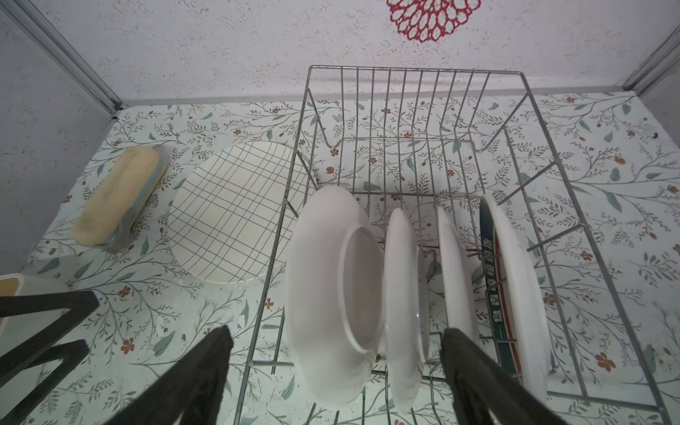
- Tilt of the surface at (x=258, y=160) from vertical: 86°
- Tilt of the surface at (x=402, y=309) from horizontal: 43°
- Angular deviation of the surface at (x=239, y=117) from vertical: 90°
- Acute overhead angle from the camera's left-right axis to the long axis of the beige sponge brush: 79°
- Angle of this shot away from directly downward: 28°
